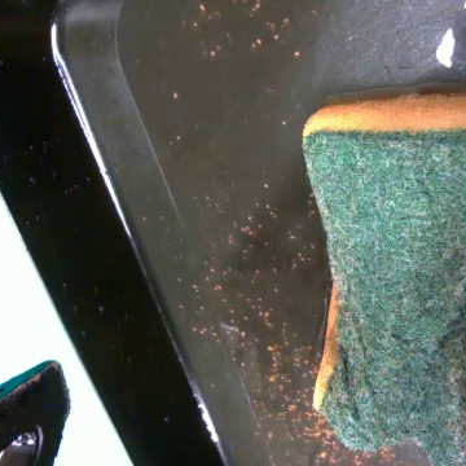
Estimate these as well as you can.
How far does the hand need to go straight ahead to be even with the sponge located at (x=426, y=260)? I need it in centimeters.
Roughly 0.7 centimeters
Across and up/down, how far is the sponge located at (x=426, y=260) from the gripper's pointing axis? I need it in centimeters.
Right by 3.4 centimeters, then up by 2.8 centimeters
